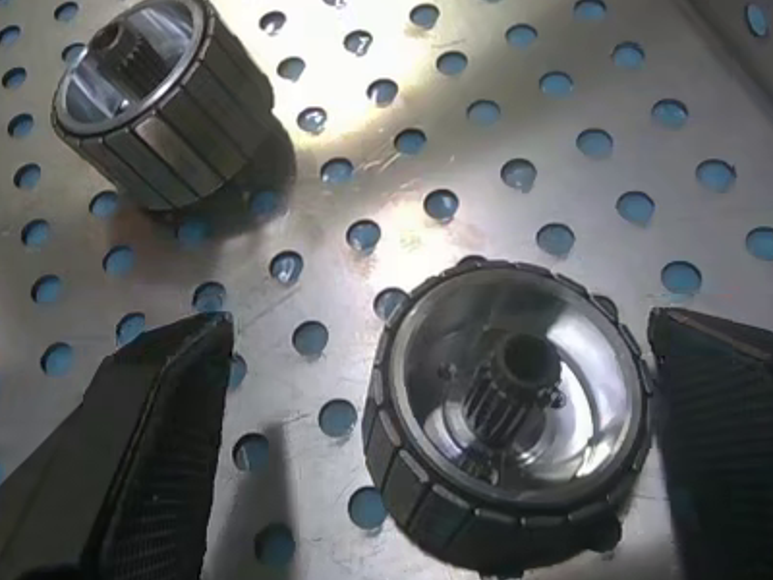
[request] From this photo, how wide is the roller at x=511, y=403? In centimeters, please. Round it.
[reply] 4
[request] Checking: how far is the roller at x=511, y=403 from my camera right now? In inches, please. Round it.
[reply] 4
